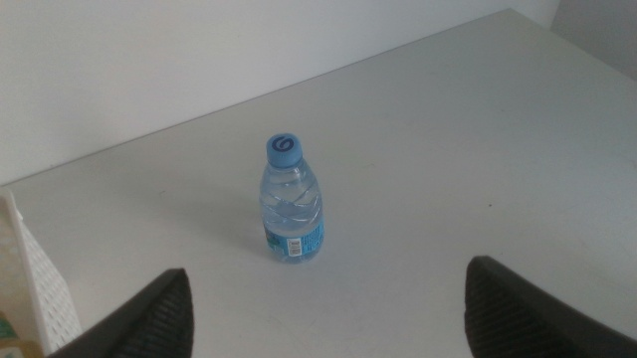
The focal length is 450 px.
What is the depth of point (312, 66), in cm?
72.3
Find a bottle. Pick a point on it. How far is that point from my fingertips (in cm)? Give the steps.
Where the fingertips would meet: pixel (333, 296), depth: about 11.9 cm
Bottle: pixel (294, 208), depth: about 43.1 cm
Ahead = object depth - fingertip depth = 43.1 - 11.9 = 31.2 cm
Right of the fingertips: about -2.7 cm
Down from the fingertips: about -0.3 cm
Distance = sqrt(ahead^2 + right^2 + down^2) = sqrt(31.2^2 + (-2.7)^2 + (-0.3)^2) = 31.3 cm
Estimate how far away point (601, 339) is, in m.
0.08
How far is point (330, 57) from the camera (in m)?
0.73
